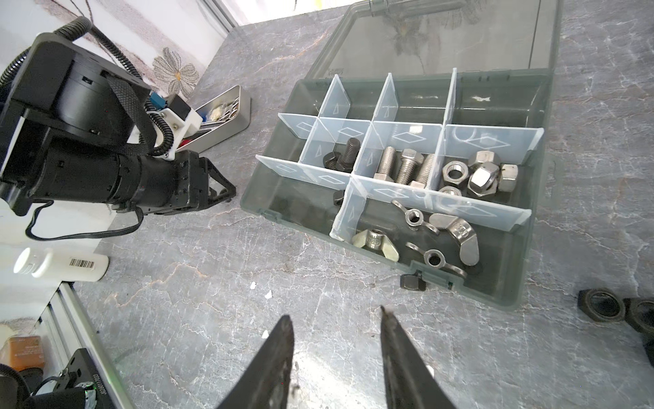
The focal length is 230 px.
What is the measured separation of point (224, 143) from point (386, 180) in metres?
0.35

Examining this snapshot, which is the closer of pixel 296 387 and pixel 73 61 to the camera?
pixel 73 61

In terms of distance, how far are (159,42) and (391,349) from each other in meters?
0.77

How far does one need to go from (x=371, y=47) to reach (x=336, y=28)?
3.53 inches

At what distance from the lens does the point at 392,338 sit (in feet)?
0.25

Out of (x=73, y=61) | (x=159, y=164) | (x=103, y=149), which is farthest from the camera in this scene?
(x=159, y=164)

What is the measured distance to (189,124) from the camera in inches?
12.57

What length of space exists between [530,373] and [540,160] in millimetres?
153

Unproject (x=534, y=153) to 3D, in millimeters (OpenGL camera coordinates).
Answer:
(167, 33, -194)

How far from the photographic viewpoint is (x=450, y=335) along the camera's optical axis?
0.20 metres

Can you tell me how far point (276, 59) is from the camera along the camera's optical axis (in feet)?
1.60

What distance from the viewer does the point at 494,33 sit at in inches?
11.50

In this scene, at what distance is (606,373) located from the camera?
0.522ft

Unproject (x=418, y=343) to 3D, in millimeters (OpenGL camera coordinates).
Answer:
(75, -125, -209)

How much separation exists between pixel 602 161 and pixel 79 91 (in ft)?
1.44

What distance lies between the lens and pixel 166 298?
0.36m

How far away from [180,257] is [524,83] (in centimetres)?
50.9

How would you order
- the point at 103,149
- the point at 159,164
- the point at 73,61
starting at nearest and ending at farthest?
1. the point at 73,61
2. the point at 103,149
3. the point at 159,164

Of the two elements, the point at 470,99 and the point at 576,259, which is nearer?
the point at 576,259

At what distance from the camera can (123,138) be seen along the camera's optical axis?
8.53 inches

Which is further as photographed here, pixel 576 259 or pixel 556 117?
pixel 556 117

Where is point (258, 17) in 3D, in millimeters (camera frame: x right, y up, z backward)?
(-205, 441, -610)

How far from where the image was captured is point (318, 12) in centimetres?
48.9
